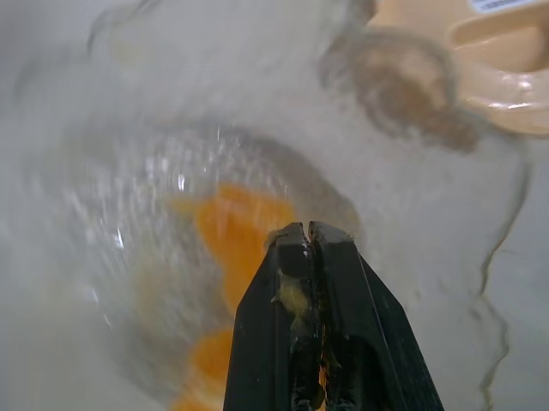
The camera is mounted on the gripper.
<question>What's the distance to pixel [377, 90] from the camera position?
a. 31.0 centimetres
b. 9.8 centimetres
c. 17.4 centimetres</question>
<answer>c. 17.4 centimetres</answer>
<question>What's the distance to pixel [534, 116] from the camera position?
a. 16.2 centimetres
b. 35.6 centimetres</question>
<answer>a. 16.2 centimetres</answer>
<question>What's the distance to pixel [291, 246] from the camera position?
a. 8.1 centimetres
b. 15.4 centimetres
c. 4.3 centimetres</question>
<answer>a. 8.1 centimetres</answer>
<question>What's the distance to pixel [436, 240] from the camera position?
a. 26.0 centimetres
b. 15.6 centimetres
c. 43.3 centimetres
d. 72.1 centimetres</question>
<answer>b. 15.6 centimetres</answer>
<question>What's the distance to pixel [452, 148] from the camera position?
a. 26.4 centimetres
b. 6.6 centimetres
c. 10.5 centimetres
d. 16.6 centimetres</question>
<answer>d. 16.6 centimetres</answer>
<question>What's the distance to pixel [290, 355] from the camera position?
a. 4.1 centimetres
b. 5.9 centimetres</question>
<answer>b. 5.9 centimetres</answer>
